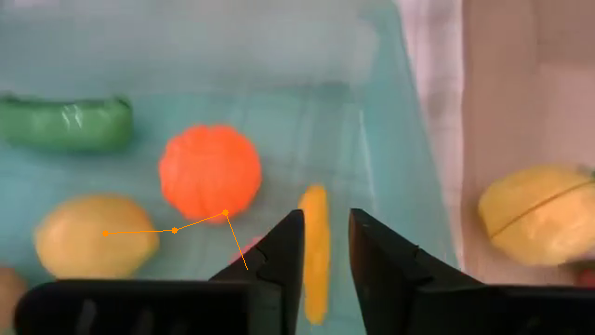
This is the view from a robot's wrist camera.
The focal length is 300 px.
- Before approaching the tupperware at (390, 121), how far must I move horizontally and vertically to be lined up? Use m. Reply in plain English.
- Needs 0.05 meters right and 0.02 meters up to point at the tupperware at (390, 121).
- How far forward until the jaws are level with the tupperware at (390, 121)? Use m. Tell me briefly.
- About 0.10 meters.
